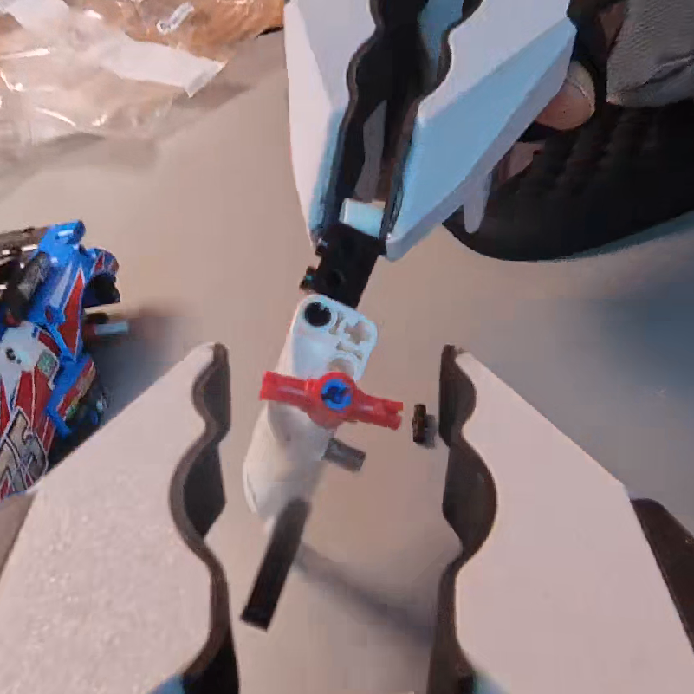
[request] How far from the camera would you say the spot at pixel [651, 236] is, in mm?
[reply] 317mm from the camera.
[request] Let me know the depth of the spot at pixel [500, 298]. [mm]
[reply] Close to 308mm.
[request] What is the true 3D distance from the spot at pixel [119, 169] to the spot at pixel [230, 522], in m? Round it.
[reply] About 0.35m, straight-line.
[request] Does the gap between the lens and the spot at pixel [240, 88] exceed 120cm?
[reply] No.
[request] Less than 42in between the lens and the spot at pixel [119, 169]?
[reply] Yes.
